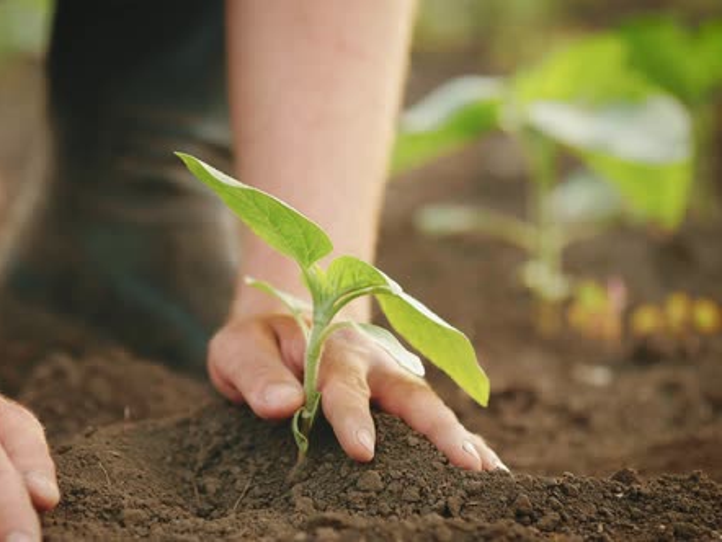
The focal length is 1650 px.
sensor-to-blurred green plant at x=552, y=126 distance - 115.8 cm.
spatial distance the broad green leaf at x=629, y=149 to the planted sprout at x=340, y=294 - 49.8 cm.
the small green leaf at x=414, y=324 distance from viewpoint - 69.8 cm.
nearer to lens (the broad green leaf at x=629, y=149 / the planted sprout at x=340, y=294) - The planted sprout.
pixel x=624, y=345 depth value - 115.9 cm.
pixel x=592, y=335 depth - 117.2 cm.
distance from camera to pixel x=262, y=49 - 83.6 cm.
